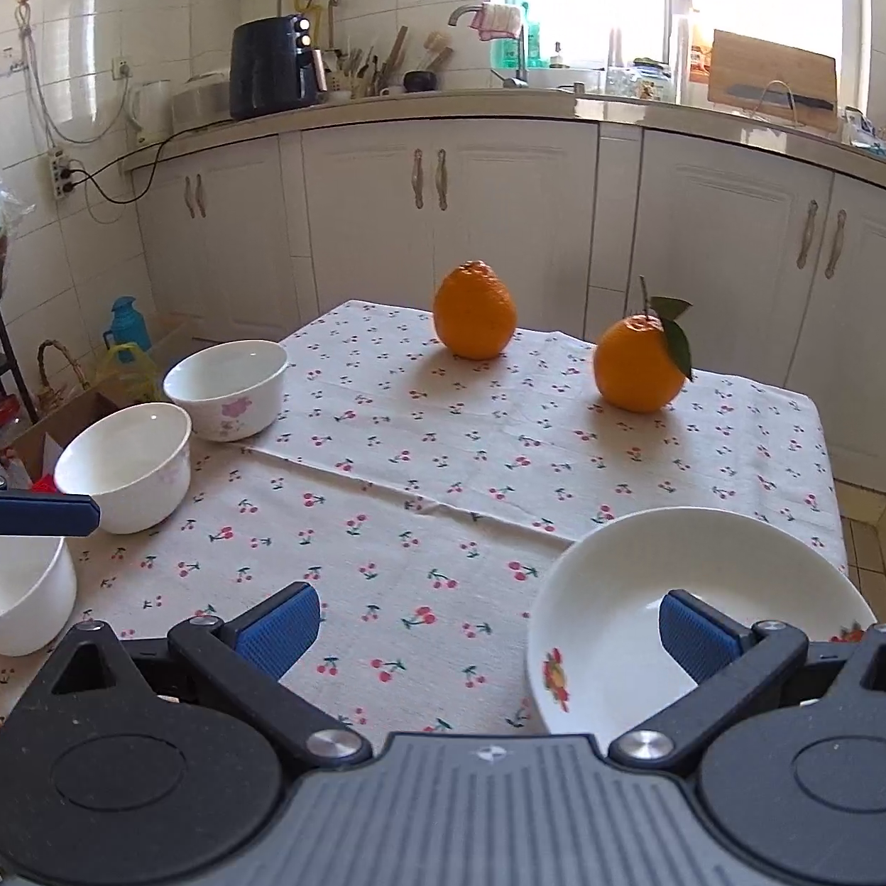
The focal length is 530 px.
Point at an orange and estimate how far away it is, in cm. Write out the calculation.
Position in the image: (475, 313)
Edge pixels: (445, 278), (502, 350)
Size in pixels = sqrt((502 - 445)**2 + (350 - 278)**2) = 92 px
Actual size ~ 8.6 cm
Distance = focal length * actual size / size in pixels = 530 * 8.6 / 92 = 49.5 cm
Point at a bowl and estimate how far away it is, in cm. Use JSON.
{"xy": [128, 460], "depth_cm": 33.6}
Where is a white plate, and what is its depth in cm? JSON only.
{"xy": [593, 620], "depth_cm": 25.5}
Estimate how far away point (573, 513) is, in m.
0.34
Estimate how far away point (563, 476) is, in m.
0.37
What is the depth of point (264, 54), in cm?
97.9
